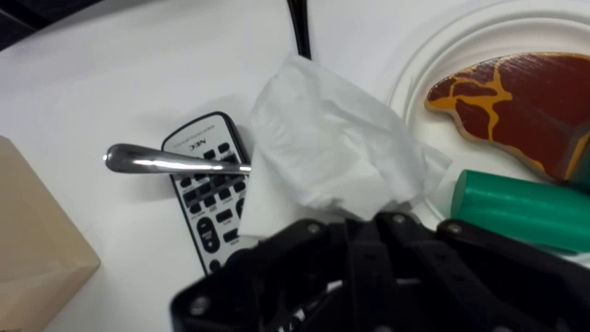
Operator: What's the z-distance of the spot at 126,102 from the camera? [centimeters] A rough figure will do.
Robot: 25
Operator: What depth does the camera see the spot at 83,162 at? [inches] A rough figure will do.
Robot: 10
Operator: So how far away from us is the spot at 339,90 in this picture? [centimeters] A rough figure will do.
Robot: 14
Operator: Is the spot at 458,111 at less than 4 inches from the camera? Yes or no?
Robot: No.
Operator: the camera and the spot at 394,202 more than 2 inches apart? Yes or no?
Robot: Yes.
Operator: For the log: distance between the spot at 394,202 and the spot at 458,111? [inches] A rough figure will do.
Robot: 3
